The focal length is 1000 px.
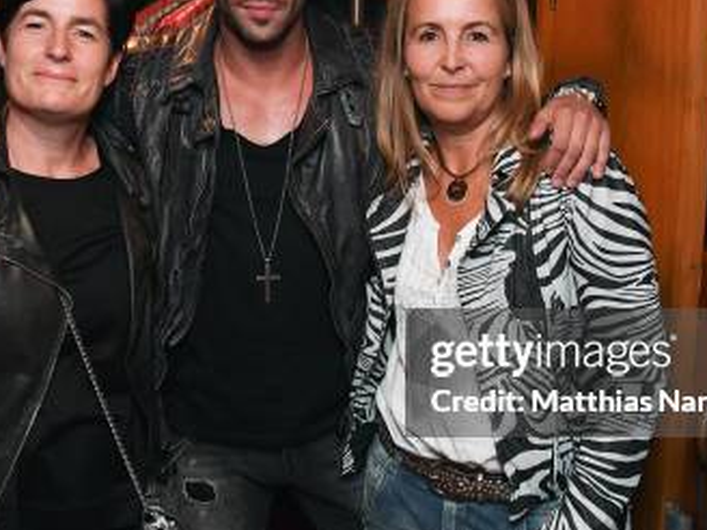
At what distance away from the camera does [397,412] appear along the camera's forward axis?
1.62m

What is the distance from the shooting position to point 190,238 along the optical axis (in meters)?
1.79

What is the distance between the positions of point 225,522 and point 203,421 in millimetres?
204

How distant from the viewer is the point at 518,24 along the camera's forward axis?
5.19ft

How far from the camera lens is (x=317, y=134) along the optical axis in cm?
183

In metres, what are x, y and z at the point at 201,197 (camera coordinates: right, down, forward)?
(-0.28, -0.12, 1.80)

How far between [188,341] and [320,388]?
260mm

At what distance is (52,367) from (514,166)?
30.0 inches

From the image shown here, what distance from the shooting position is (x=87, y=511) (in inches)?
62.2

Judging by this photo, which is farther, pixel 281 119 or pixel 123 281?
pixel 281 119

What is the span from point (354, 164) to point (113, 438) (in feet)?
2.13

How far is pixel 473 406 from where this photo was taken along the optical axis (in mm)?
1541

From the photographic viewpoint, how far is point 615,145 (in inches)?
88.2

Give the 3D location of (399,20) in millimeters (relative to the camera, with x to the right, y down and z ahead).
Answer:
(76, -407, 1657)

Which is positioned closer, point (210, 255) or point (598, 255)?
point (598, 255)

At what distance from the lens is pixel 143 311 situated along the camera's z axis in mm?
1619

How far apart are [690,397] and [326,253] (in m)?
0.86

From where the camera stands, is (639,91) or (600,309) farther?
(639,91)

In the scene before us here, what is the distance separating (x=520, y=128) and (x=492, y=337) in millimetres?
331

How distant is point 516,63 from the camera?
159 centimetres

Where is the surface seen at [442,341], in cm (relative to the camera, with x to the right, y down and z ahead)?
(14, 12, 157)
